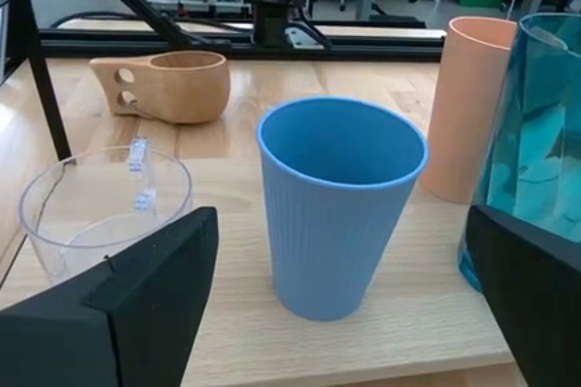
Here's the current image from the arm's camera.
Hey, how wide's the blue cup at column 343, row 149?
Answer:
68 mm
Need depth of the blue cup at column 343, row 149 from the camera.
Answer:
249 mm
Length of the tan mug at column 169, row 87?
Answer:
143 mm
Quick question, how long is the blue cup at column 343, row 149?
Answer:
116 mm
